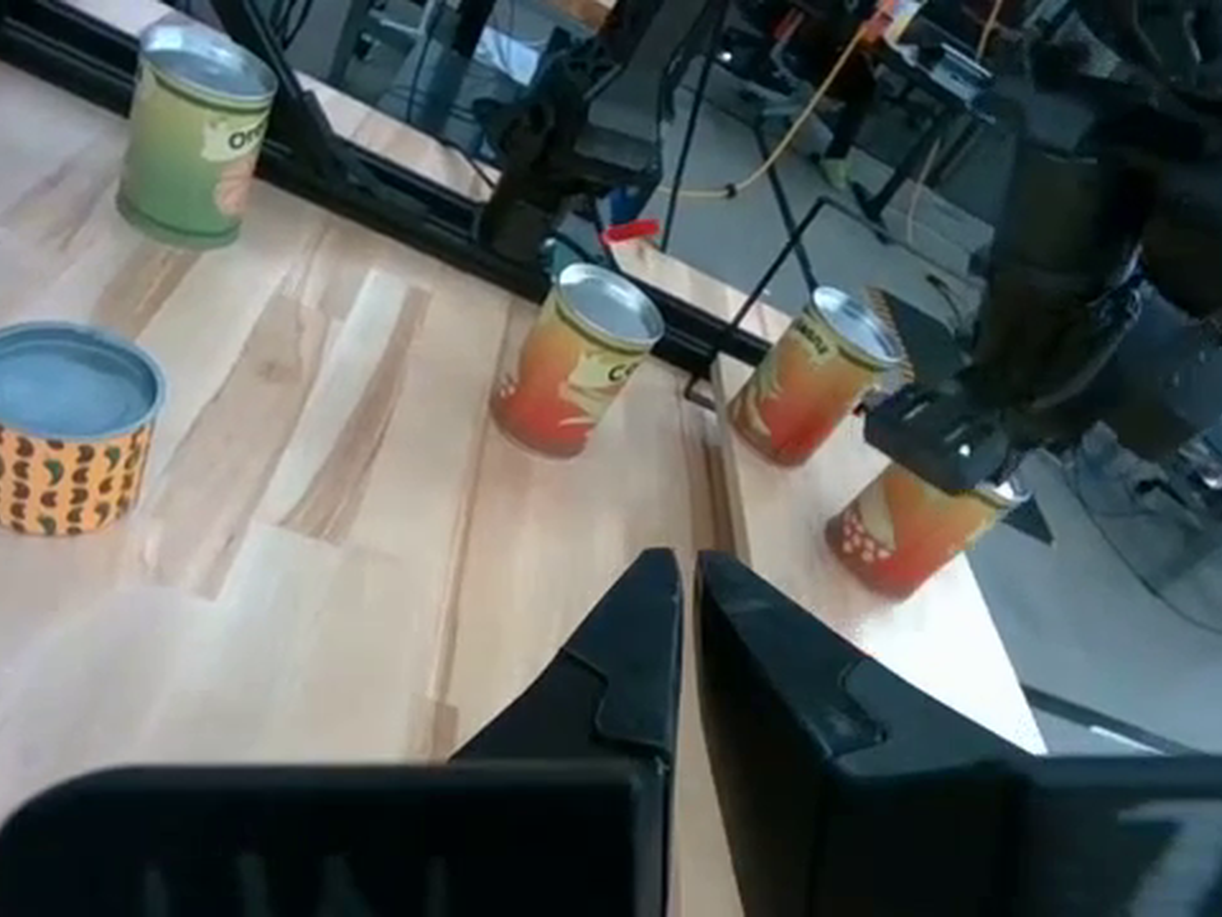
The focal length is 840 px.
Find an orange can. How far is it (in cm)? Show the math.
Position in the image: (836, 352)
Opposite edges: (747, 442), (870, 313)
Size in pixels = √((870 - 747)² + (442 - 313)²) = 178 px
Physical size ≈ 11.1 cm
Depth = focal length · physical size / size in pixels = 840 · 11.1 / 178 = 52.4 cm
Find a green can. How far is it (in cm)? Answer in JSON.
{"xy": [207, 85], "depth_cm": 42.4}
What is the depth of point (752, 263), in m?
3.168
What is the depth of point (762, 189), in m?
3.843
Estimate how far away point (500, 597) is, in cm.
41.5
